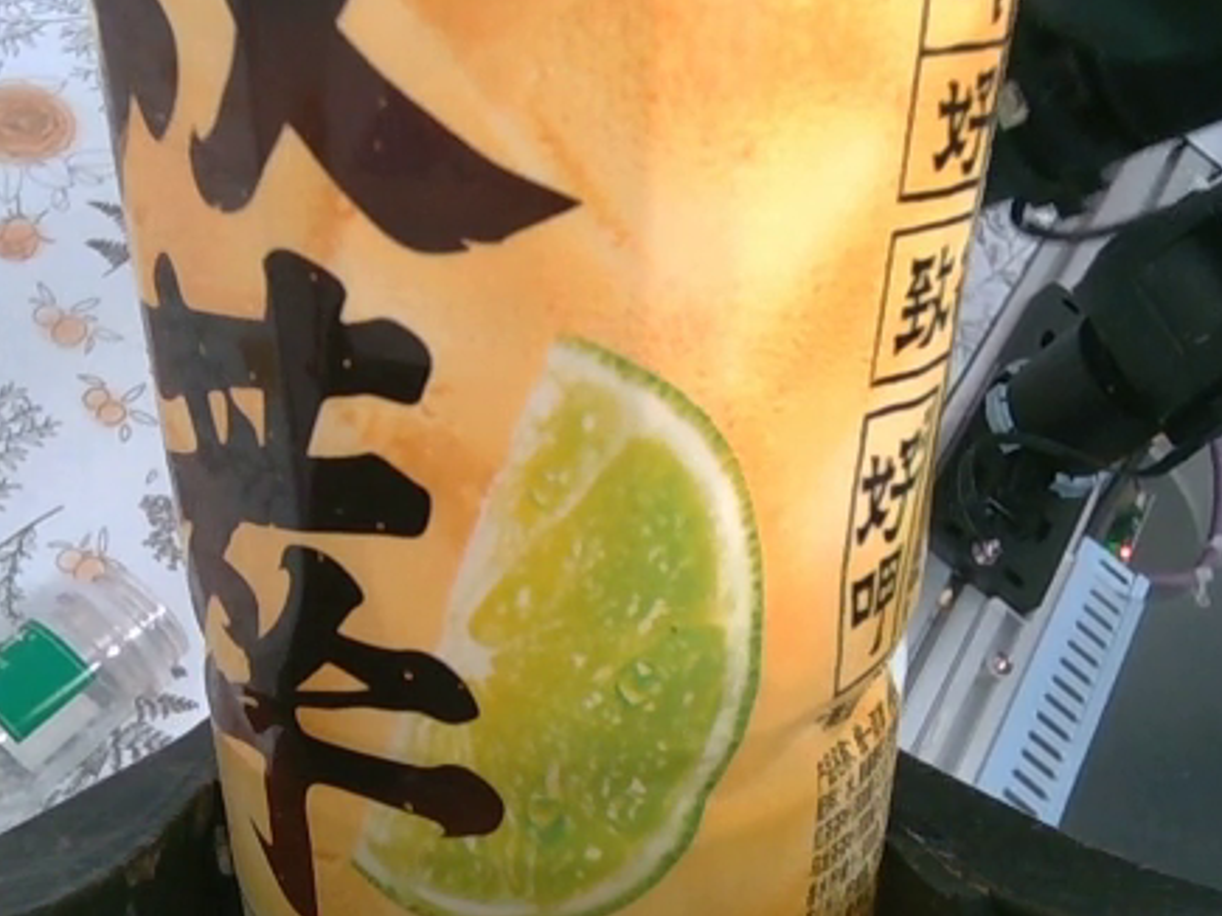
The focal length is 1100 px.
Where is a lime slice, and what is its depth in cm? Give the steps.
Position in the image: (599, 636)
Edges: (451, 610), (747, 717)
Apparent span = √((747 - 451)² + (717 - 610)²) = 315 px
True span ≈ 1.9 cm
Depth = focal length × true span / apparent span = 1100 × 1.9 / 315 = 6.6 cm
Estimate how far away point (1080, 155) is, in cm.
21.4
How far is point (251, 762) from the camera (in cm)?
7.5
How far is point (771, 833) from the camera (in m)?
0.072
